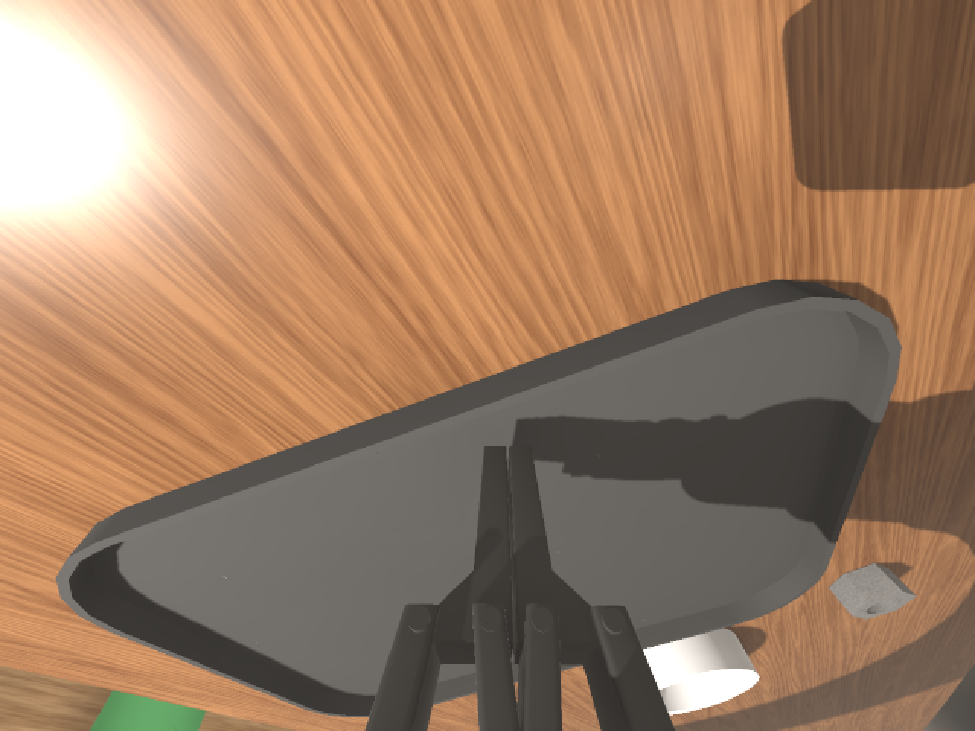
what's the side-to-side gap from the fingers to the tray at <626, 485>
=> right 5.2 cm
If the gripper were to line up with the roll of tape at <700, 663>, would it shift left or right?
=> right
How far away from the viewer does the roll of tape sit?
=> approximately 24.5 cm
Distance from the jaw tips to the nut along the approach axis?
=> approximately 1.3 cm
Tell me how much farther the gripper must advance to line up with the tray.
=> approximately 1.5 cm
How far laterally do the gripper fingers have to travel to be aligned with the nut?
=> right 22.7 cm
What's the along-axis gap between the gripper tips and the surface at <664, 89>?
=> approximately 3.0 cm
